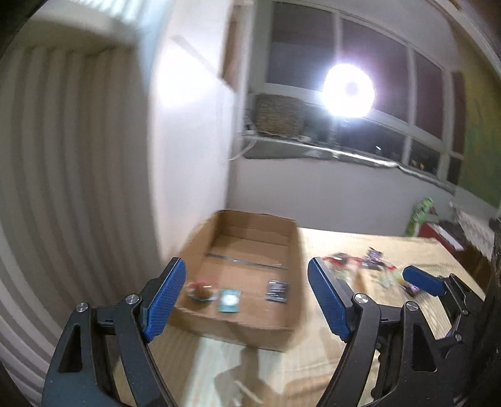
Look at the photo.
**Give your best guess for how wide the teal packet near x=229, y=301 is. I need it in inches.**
~1.1 inches

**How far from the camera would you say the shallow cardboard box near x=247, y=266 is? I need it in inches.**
~12.7 inches

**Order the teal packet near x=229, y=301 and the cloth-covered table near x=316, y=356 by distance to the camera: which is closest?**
the cloth-covered table

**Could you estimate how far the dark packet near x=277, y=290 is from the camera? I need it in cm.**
~27.4 centimetres

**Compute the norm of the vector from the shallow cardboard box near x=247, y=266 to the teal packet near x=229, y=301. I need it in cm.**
~8.8 centimetres

